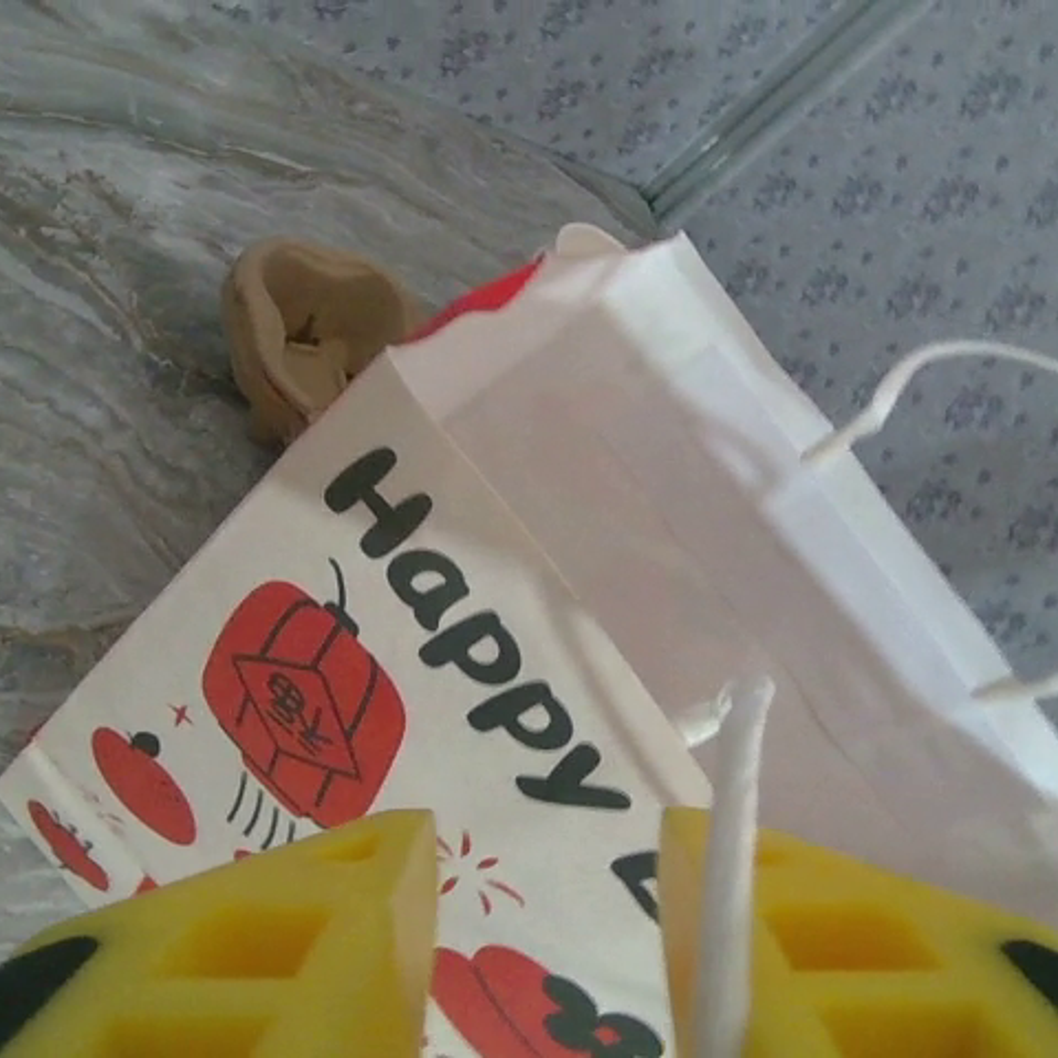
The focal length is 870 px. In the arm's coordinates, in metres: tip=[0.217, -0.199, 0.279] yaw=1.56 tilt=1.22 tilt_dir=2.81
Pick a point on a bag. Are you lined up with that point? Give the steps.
Bag: at (483, 638)
Spot straight below the gripper: left of the picture
Error right in the picture ≈ 0.008 m
Error up in the picture ≈ 0.041 m
Picture right, in the arm's axes = (cos(yaw), sin(yaw)) = (cos(1.56), sin(1.56)) = (0.011, 1.000)
Picture up, in the arm's axes = (-sin(yaw), cos(yaw)) = (-1.000, 0.011)
Move = error right × picture right + error up × picture up = 0.008 × (0.011, 1.000) + 0.041 × (-1.000, 0.011) = (-0.041, 0.008) m
Target = tip + move = (0.217, -0.199) + (-0.041, 0.008) = (0.176, -0.191) m
Distance to move = √((-0.041)² + 0.008²) = 0.042 m
Lined up (within 0.02 m)? 0.042 ≥ 0.02, so no
